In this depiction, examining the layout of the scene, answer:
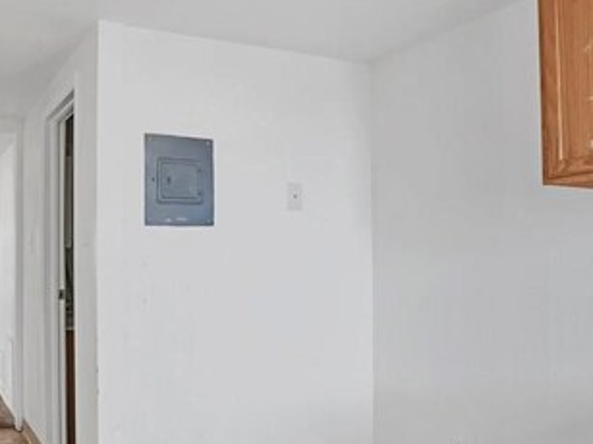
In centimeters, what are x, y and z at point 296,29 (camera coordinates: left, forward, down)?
(1, 302, -87)

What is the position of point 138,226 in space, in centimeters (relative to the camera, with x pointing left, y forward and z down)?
(70, 288, 2)

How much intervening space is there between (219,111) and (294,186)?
1.75 ft

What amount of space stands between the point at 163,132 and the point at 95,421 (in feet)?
4.31

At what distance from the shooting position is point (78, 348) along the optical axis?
310 centimetres

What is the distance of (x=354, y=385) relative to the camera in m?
3.45

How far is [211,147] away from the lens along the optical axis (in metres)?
3.08

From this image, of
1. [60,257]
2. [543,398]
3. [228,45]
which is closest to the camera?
[543,398]

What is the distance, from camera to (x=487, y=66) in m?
2.87

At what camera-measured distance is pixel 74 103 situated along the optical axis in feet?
10.8

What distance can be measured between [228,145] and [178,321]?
861 millimetres

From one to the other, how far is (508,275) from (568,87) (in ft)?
2.87

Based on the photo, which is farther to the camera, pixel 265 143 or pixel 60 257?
pixel 60 257

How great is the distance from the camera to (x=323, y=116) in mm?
3428

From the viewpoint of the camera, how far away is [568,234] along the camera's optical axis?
254cm

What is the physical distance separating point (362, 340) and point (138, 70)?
176 cm

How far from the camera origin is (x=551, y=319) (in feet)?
8.52

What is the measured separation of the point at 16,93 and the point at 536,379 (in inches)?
132

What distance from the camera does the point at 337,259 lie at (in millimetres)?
3433

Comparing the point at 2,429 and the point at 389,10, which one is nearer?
the point at 389,10

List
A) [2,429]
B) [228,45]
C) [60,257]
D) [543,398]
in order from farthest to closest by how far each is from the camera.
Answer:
1. [2,429]
2. [60,257]
3. [228,45]
4. [543,398]

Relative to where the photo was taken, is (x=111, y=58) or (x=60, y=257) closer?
(x=111, y=58)

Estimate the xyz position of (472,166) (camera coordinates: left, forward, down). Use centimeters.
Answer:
(-75, 293, -24)
